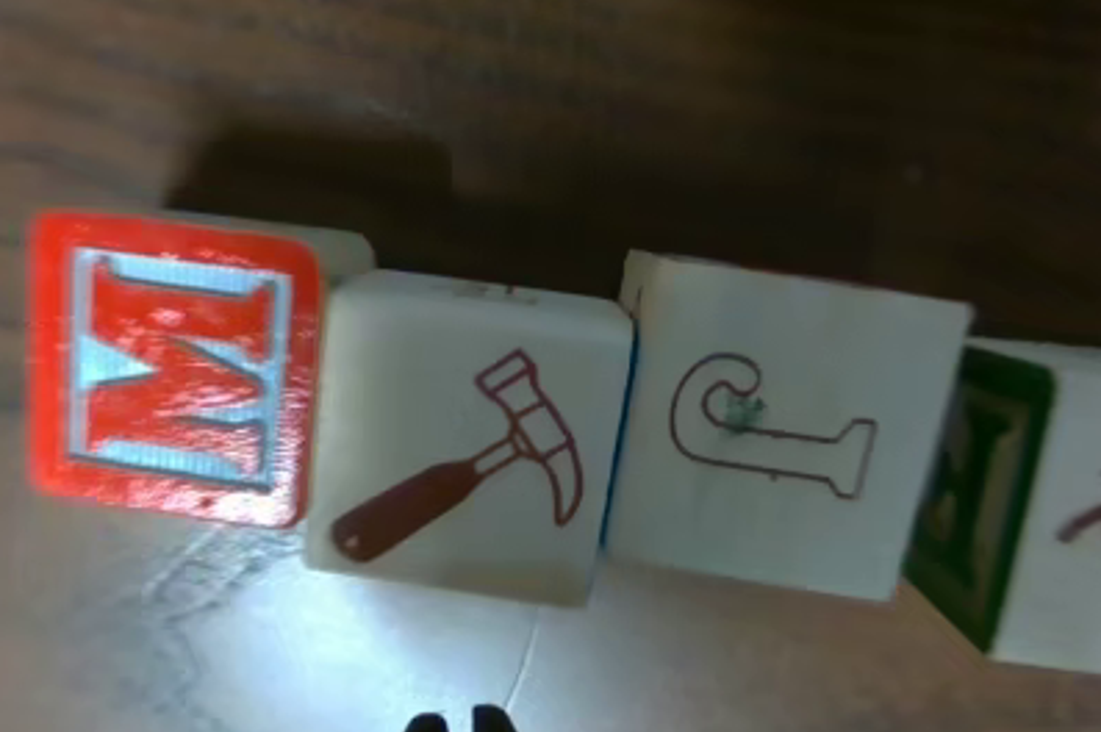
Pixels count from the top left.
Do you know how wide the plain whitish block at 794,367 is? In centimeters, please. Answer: 2.8 cm
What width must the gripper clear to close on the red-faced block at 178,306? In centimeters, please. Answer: 2.9 cm
